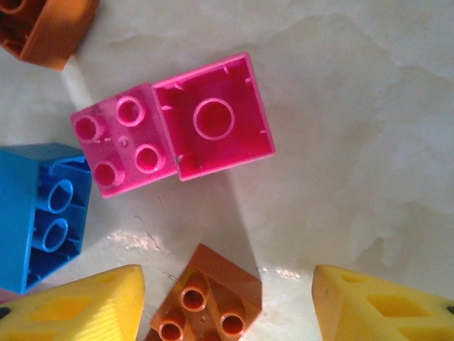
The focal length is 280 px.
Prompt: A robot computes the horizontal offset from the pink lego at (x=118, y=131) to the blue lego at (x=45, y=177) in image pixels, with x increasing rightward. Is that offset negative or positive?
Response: negative

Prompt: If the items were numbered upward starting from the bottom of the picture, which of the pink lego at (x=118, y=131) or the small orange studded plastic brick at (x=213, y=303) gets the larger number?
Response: the pink lego

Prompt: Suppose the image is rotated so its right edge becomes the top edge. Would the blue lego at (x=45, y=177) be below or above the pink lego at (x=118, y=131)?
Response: below

